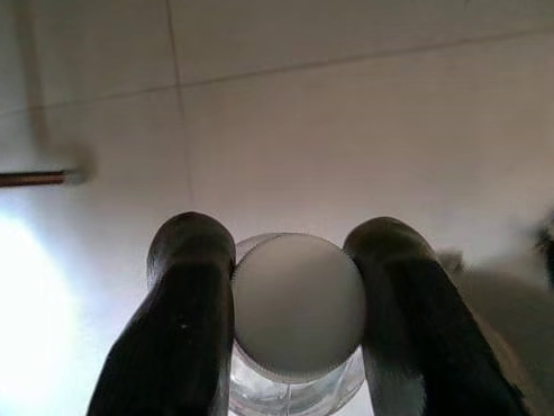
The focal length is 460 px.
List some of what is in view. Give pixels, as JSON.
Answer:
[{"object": "clear bottle", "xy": [297, 325]}]

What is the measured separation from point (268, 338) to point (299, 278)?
13 millimetres

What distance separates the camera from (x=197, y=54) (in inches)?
26.62

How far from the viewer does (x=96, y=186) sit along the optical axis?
28.27 inches

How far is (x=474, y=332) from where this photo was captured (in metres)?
0.063

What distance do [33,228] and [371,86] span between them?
23.10 inches

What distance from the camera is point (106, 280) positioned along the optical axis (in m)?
0.727

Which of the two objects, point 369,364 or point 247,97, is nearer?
point 369,364

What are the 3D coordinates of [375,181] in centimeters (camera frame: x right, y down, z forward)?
(13.8, -3.7, 64.9)

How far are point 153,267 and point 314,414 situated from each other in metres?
0.057

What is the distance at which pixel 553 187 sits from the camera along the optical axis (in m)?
0.626

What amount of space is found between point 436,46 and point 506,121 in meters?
0.139

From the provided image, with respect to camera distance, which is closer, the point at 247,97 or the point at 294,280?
the point at 294,280

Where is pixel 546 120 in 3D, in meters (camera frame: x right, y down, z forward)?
(0.360, -0.116, 0.624)

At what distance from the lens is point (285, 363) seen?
81 millimetres

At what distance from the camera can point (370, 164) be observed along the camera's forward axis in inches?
25.52

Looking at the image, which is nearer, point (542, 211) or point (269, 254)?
point (269, 254)

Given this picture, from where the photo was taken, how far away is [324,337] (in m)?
0.084
